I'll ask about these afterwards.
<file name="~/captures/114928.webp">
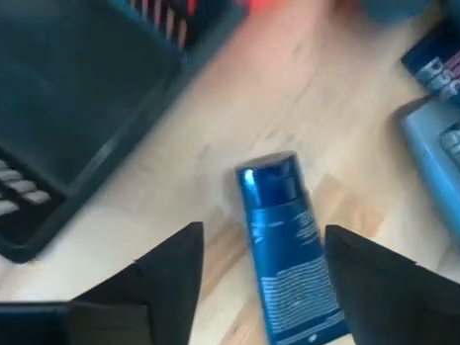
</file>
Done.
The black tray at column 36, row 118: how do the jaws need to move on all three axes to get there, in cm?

left 9.6, up 3.4, forward 4.0

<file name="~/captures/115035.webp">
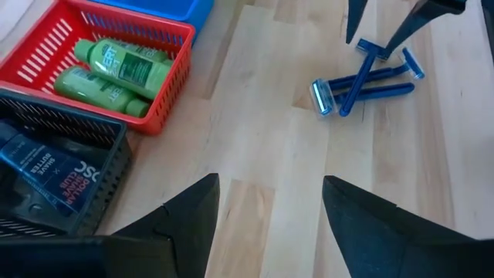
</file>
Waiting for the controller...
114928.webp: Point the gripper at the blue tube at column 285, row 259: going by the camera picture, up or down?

down

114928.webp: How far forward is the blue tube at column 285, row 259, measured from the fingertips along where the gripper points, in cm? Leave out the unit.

2.3

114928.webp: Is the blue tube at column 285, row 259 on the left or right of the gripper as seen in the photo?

right

